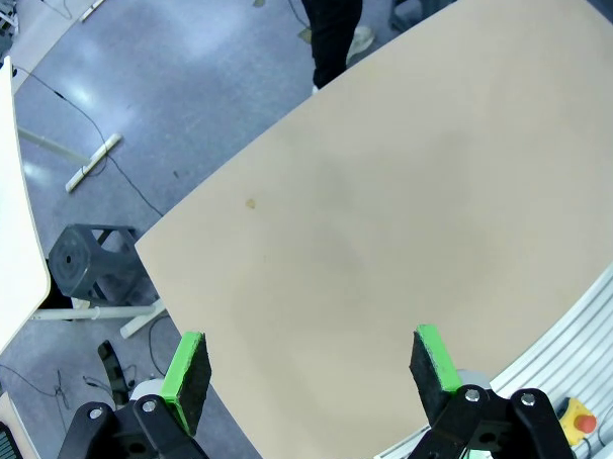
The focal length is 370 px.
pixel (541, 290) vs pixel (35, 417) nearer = pixel (541, 290)
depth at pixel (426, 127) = 617 millimeters
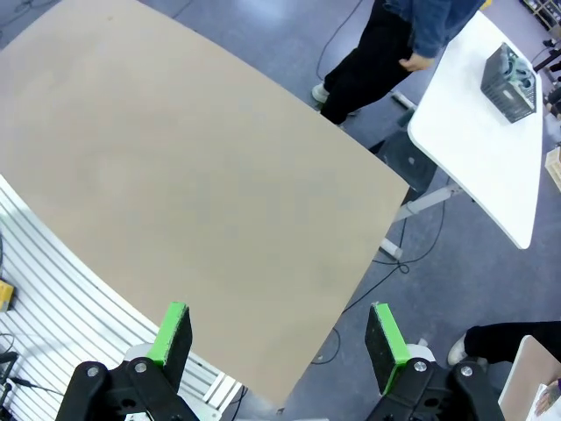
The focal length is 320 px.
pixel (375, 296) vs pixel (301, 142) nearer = pixel (301, 142)
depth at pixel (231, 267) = 610 millimeters
